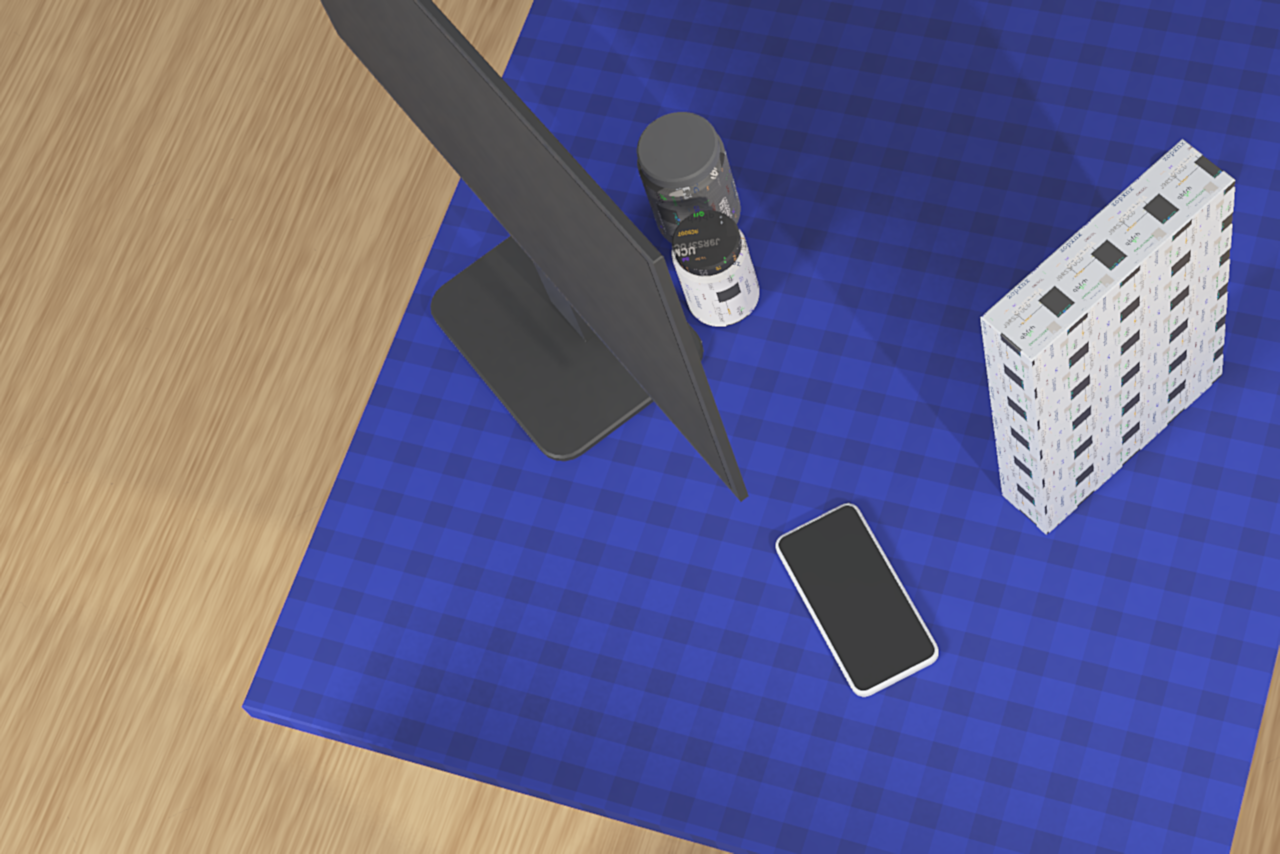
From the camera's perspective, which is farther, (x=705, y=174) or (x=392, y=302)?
(x=392, y=302)

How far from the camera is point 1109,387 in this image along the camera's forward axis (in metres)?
1.770

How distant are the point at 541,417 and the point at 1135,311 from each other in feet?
1.821

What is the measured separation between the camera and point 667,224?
80.65 inches

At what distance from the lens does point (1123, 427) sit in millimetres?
1852

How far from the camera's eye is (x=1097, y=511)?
1.901 metres

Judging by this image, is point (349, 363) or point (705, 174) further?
point (349, 363)

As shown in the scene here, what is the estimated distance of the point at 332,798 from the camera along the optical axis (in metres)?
2.700

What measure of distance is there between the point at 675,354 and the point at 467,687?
444 millimetres

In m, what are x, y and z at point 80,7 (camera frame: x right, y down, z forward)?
(-0.787, -0.590, 3.295)

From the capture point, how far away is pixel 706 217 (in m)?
1.973

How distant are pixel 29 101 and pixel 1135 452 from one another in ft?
6.169

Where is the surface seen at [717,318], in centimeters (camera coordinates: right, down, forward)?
(6.7, -9.4, 202.3)

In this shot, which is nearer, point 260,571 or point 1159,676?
point 1159,676

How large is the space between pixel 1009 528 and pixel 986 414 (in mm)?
106

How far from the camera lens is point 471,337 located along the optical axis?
2.073 metres

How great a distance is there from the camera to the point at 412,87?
188.7 centimetres
